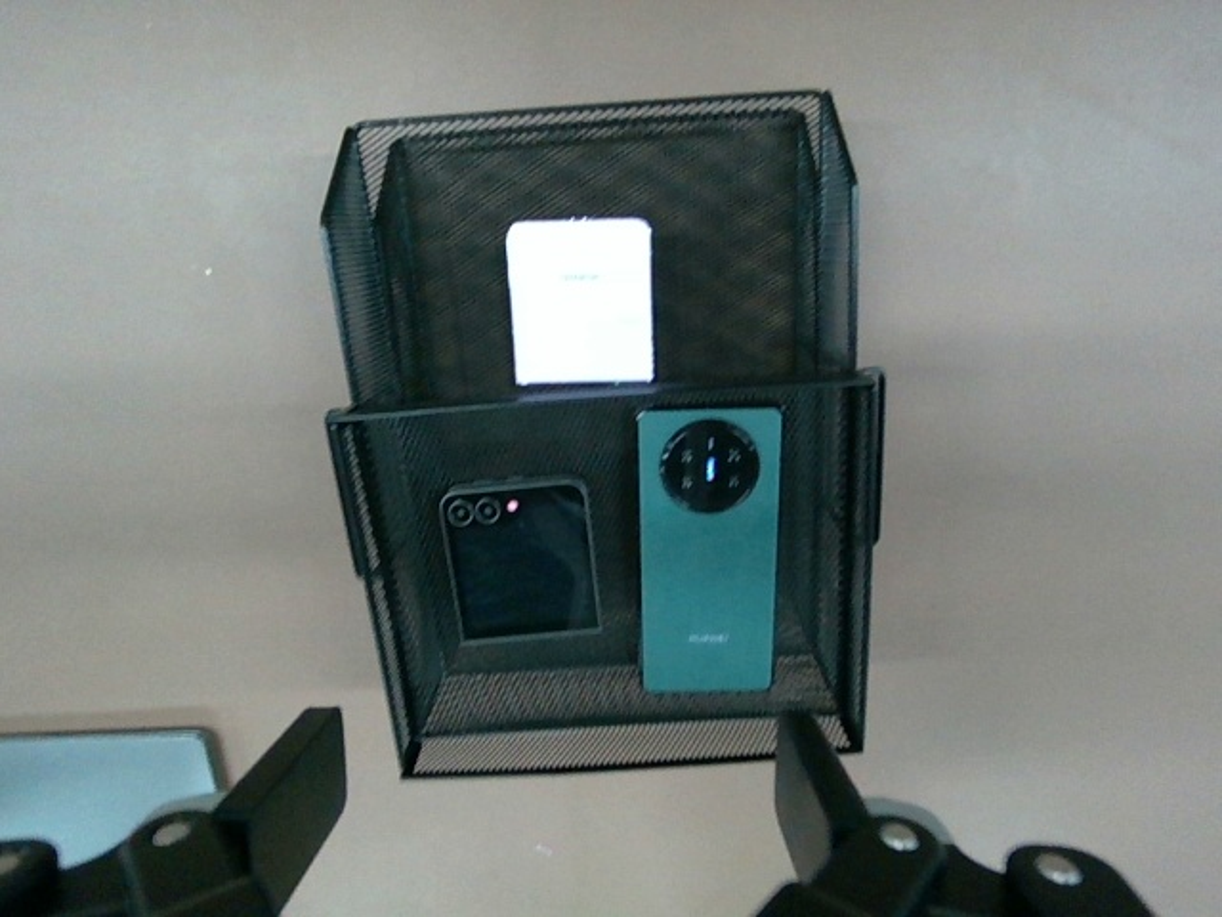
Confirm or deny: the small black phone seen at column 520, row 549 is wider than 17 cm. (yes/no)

No.

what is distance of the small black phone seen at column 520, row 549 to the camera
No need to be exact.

37 cm.

